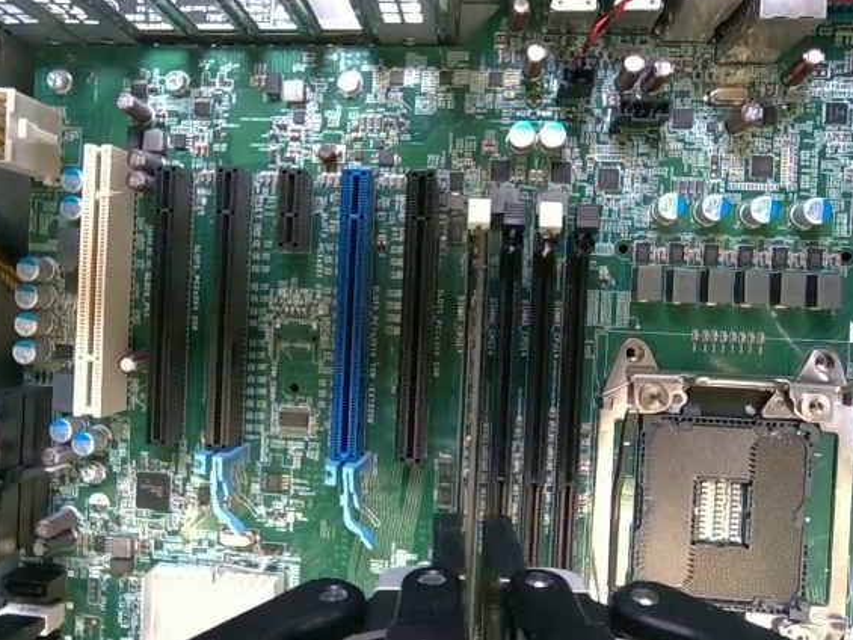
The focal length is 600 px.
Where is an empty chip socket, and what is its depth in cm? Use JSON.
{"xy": [722, 498], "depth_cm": 18.2}
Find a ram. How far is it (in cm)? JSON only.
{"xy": [474, 376], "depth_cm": 18.7}
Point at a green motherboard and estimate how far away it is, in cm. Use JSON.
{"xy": [308, 376], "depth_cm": 19.5}
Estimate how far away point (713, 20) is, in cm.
16.9
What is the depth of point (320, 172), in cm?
19.4
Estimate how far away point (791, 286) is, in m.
0.175
